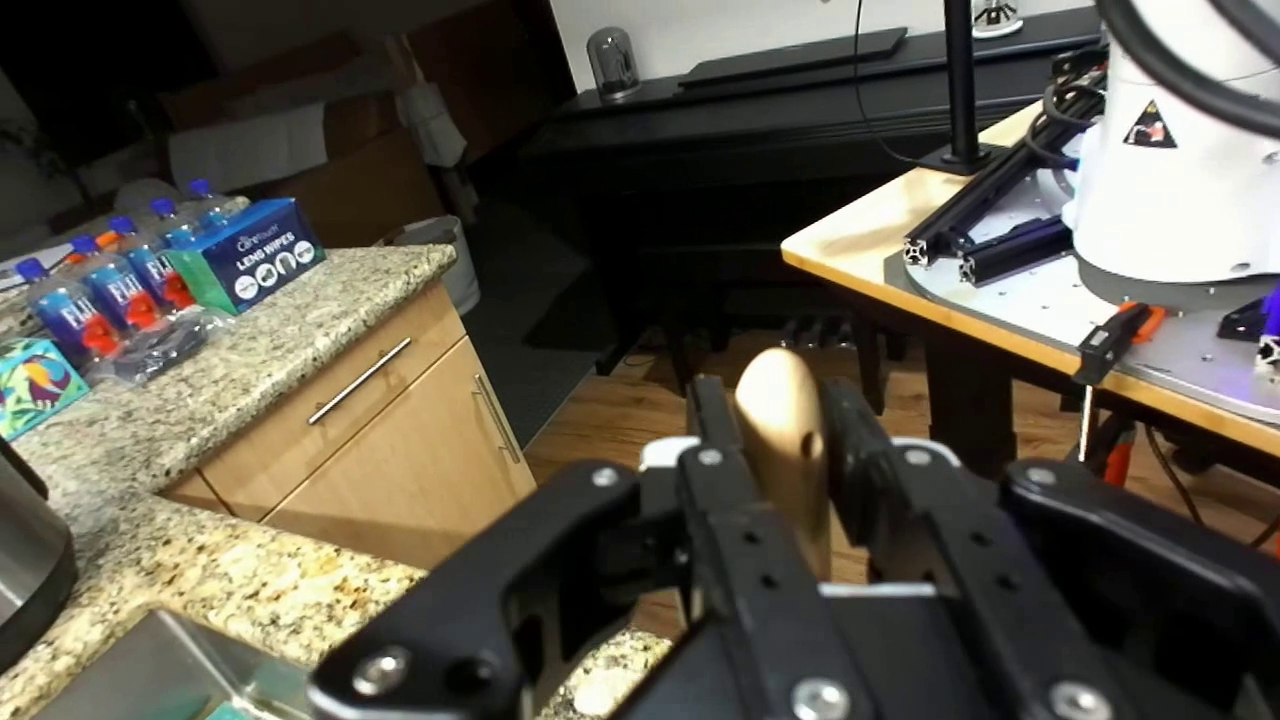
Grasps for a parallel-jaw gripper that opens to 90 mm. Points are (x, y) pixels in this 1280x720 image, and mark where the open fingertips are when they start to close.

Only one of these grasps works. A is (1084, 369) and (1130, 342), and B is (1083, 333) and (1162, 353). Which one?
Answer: B

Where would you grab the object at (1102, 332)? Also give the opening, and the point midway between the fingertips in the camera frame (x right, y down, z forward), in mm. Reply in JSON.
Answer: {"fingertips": [[1073, 349], [1143, 362]], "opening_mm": 44, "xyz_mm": [328, -4, 521]}

